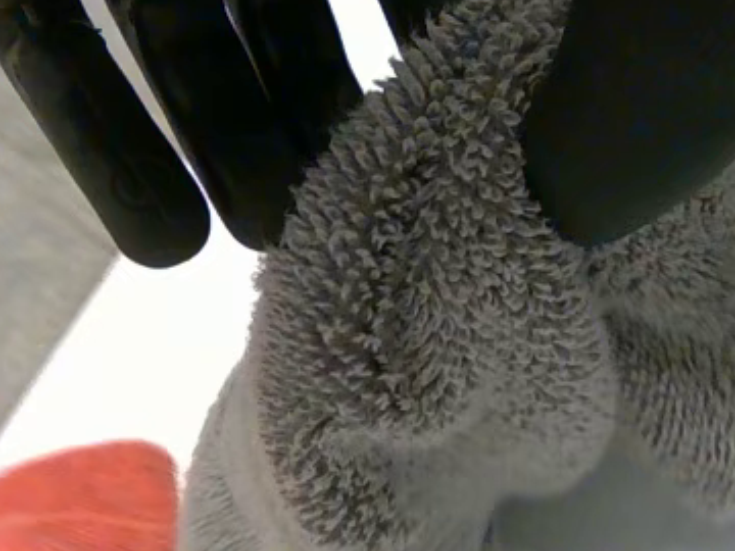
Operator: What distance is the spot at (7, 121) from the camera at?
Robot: ~64 centimeters.
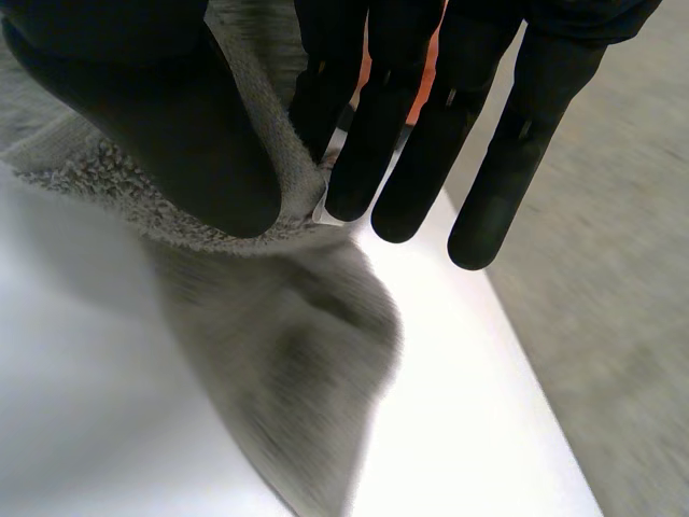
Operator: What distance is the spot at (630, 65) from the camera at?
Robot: ~56 centimeters.
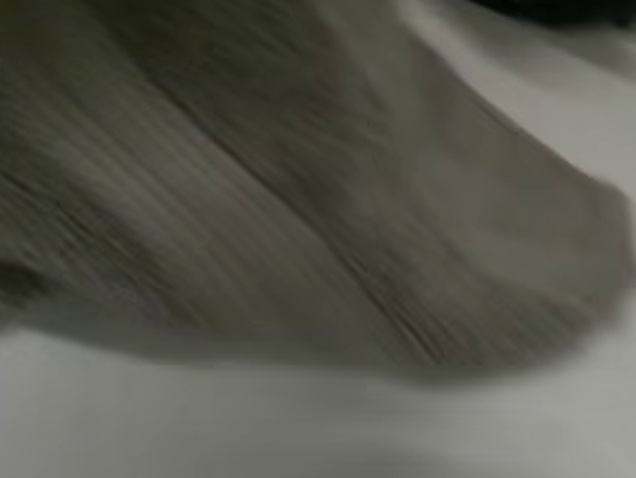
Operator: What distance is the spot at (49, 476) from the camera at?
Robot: ~22 centimeters.
